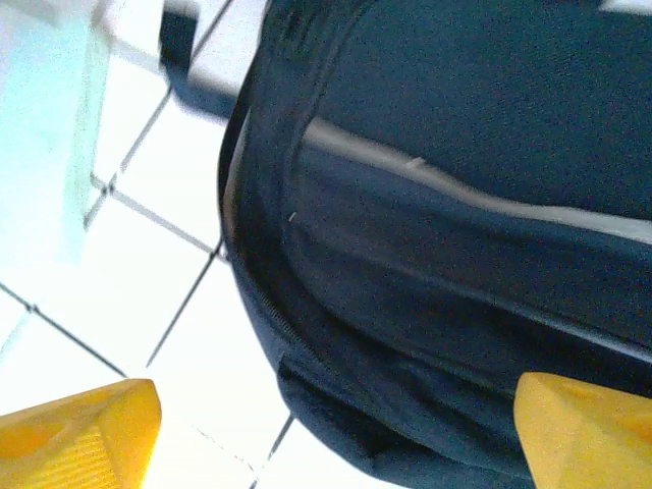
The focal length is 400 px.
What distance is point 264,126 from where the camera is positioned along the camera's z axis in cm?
22.8

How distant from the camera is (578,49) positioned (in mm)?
200

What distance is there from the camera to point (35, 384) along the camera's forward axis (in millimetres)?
274

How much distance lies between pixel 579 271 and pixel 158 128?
282 mm

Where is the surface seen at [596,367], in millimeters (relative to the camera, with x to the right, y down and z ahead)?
(112, 49, 165)

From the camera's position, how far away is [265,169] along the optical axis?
0.22 m

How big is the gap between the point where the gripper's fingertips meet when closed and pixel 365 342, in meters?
0.09

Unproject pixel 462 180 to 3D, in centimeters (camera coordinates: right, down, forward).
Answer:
(6.6, -3.3, 19.6)

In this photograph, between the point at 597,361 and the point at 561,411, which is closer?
the point at 561,411

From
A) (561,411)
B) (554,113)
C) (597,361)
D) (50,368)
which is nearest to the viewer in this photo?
(561,411)

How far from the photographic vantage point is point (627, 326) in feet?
0.54

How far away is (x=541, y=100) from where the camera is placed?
0.20m

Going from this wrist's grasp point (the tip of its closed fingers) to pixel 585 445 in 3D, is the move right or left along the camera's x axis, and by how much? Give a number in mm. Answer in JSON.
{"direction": "right", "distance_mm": 42}

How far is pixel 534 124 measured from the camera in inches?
7.83

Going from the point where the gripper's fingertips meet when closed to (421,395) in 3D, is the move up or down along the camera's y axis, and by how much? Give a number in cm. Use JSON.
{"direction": "down", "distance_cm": 2.8}

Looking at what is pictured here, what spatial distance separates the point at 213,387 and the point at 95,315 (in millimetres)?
100

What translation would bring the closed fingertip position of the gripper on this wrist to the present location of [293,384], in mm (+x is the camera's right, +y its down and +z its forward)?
(-17, 30, 97)

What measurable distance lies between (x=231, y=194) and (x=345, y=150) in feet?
0.23

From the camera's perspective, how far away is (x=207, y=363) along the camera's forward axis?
25.9cm

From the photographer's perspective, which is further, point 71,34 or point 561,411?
point 71,34

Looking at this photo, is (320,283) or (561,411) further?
(320,283)

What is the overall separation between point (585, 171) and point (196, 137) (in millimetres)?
243

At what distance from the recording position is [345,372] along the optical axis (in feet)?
0.58

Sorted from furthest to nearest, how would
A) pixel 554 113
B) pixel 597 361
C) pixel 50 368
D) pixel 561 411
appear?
pixel 50 368 > pixel 554 113 > pixel 597 361 > pixel 561 411

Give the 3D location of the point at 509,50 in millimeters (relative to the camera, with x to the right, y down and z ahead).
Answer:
(95, -102, 206)

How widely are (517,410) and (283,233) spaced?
141mm

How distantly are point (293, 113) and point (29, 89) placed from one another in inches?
8.41
